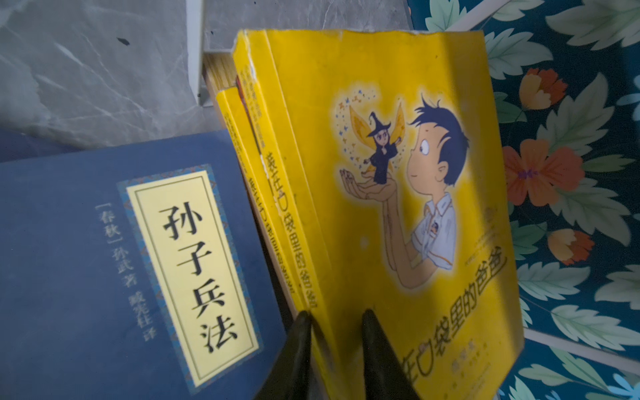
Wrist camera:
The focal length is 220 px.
If this photo were rotated 90 degrees clockwise, would the navy book near column 141, row 311 be above or below the top yellow book near column 372, row 110? Answer: above
Viewed from the camera, which direction does the navy book near column 141, row 311 move if it trades places with the top yellow book near column 372, row 110: left or right? Answer: right
If you slide a card upward over the picture from the bottom, which of the navy book near column 141, row 311 or the top yellow book near column 372, row 110 disappears later? Answer: the top yellow book
